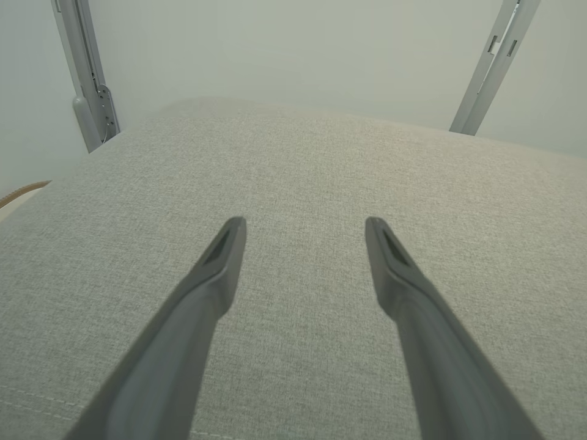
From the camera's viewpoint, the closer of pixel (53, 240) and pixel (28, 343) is pixel (28, 343).
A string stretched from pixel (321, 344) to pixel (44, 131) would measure 75.0 centimetres.
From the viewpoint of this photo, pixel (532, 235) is 27.5 centimetres away.
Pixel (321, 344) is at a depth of 19.1 centimetres.
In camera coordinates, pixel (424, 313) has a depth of 6.9 centimetres.
